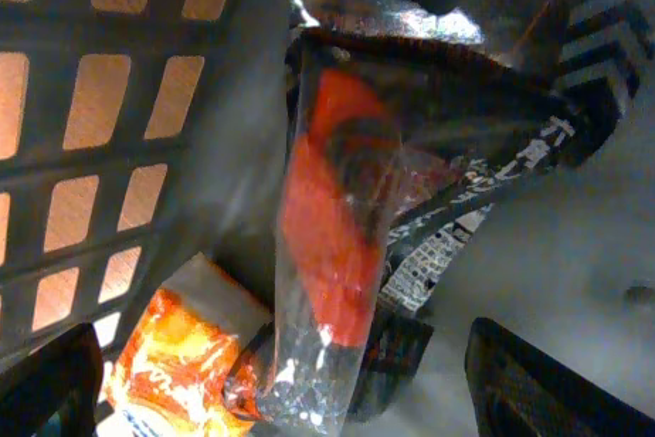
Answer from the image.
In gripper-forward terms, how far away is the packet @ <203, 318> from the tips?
About 4 cm

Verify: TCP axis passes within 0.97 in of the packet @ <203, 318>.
No

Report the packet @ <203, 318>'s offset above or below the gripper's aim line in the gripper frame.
3 cm down

